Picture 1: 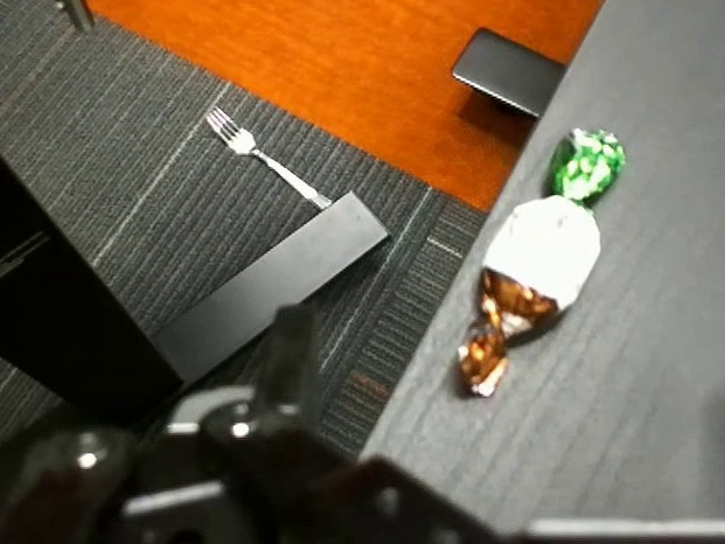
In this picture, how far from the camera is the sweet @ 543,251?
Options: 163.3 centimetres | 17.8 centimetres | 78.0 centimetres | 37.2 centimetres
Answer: 17.8 centimetres
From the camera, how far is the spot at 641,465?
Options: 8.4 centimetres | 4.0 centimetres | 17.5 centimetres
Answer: 17.5 centimetres
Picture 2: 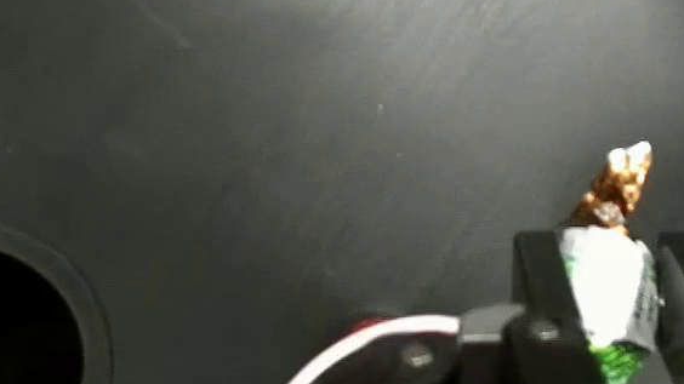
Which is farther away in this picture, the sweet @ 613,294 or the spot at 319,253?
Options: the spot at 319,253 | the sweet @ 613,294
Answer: the spot at 319,253
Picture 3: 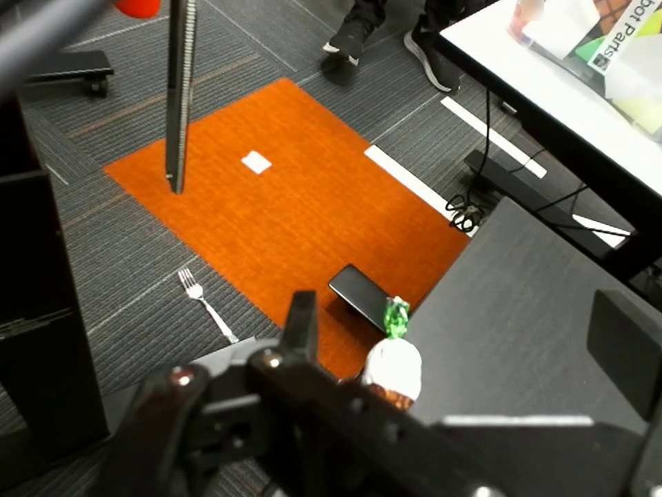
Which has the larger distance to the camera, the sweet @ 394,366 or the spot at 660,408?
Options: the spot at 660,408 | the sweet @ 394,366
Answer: the sweet @ 394,366
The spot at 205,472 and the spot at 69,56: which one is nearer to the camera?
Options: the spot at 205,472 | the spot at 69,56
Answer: the spot at 205,472
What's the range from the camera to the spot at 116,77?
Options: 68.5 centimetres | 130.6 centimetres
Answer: 130.6 centimetres
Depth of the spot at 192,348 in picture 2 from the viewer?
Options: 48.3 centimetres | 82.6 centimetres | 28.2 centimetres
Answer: 28.2 centimetres
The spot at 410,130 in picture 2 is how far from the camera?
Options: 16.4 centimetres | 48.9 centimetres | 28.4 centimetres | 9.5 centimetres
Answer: 28.4 centimetres
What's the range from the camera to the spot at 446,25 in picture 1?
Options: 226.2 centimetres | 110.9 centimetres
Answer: 110.9 centimetres
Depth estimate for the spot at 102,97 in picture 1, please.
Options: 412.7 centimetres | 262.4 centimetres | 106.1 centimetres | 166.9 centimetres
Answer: 106.1 centimetres
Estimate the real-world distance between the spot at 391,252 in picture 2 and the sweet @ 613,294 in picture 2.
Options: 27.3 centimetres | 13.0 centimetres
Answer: 13.0 centimetres
